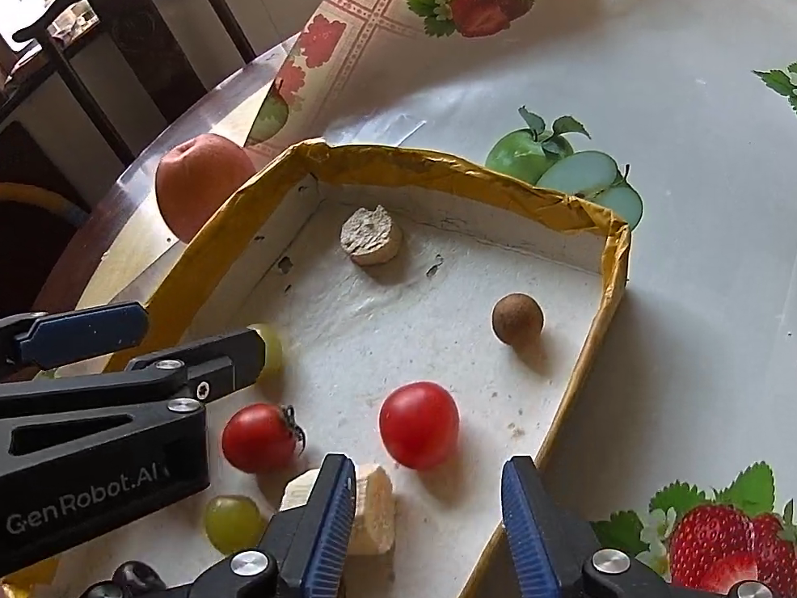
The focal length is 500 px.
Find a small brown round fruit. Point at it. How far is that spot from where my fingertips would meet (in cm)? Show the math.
Where the fingertips would meet: pixel (428, 477), depth ≈ 12.9 cm
Small brown round fruit: pixel (516, 318), depth ≈ 19.4 cm
Forward = object depth - fingertip depth = 19.4 - 12.9 = 6.5 cm
Right of the fingertips ≈ 3.6 cm
Down from the fingertips ≈ -4.5 cm
Total distance = sqrt(forward^2 + right^2 + down^2) = sqrt(6.5^2 + 3.6^2 + (-4.5)^2) = 8.7 cm
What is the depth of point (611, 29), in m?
0.260
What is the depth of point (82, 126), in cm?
85.7
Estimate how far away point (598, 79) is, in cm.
25.3
